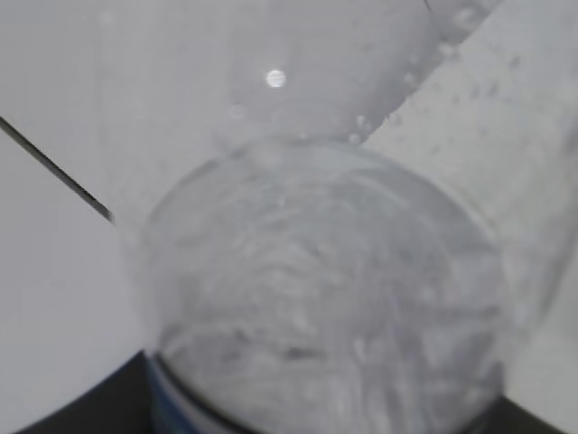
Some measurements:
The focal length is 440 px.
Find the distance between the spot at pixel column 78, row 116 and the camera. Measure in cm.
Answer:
39.4
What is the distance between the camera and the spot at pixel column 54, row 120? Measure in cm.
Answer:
38.6
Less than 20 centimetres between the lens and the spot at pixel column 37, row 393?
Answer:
no
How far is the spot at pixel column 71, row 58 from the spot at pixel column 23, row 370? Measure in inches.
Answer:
11.1
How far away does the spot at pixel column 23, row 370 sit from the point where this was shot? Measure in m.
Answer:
0.406
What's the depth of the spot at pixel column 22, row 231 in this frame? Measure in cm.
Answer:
38.7
